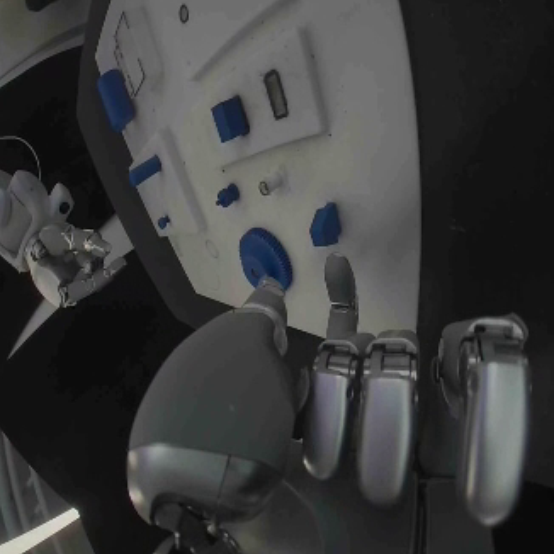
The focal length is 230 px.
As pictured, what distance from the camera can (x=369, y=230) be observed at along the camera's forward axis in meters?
0.140

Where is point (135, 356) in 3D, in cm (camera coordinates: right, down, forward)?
(-88.0, 36.4, 125.4)

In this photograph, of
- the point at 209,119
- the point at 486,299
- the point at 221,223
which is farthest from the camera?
the point at 221,223

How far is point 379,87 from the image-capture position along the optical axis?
9.5 cm

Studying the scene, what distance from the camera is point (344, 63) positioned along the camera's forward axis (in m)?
0.099

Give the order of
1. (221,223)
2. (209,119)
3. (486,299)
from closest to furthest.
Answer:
(486,299) → (209,119) → (221,223)

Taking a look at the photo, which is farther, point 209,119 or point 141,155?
point 141,155

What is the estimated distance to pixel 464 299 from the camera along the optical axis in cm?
11.8

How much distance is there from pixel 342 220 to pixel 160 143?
0.203 meters

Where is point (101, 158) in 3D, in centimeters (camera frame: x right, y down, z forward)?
(-42.5, -23.8, 45.6)

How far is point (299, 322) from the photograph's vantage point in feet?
0.814

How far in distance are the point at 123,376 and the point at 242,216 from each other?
55.46 inches

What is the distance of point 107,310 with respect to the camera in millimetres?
1186

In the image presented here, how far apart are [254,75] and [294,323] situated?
0.640 ft

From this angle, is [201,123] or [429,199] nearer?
[429,199]

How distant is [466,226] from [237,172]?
0.173m

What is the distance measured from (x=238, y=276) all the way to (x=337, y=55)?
8.66 inches

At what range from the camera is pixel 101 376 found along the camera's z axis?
1.095m

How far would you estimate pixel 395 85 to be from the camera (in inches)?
3.54

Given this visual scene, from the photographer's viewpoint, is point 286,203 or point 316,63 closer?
point 316,63

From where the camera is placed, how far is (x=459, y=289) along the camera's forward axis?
0.388 feet

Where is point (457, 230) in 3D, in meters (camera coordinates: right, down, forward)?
(0.100, -0.024, 0.105)

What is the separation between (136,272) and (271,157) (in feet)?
4.870
